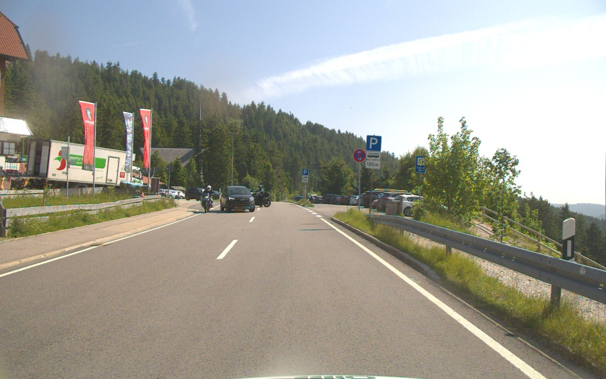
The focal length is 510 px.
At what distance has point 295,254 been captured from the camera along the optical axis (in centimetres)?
1178

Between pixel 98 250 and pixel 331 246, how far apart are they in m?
5.75

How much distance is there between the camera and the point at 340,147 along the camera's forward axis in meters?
23.2

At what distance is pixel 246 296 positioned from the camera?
726 centimetres

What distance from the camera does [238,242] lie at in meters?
14.3

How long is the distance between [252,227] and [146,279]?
37.8ft

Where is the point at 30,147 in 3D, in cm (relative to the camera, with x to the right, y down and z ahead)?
(-1967, -260, 3607)

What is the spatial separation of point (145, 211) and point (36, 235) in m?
12.8

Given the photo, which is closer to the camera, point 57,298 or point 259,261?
point 57,298

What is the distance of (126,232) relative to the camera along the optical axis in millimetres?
16995

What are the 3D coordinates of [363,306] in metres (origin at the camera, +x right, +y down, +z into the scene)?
(0.72, 1.48, 6.60)

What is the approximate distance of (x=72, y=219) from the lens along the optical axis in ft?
57.1

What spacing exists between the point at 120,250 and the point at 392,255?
6483mm

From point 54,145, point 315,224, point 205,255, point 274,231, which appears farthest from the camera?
point 54,145

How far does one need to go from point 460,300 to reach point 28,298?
19.6ft

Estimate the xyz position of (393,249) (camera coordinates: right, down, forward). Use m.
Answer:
(2.06, 1.45, 12.33)

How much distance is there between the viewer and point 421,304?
270 inches

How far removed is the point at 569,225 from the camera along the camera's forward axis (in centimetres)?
598

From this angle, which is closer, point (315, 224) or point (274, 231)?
point (274, 231)

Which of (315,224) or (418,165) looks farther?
(418,165)

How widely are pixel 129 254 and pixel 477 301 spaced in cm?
804

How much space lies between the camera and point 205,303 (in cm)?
682

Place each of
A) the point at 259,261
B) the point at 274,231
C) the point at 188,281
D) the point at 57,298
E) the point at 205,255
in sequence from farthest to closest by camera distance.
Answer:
the point at 274,231, the point at 205,255, the point at 259,261, the point at 188,281, the point at 57,298
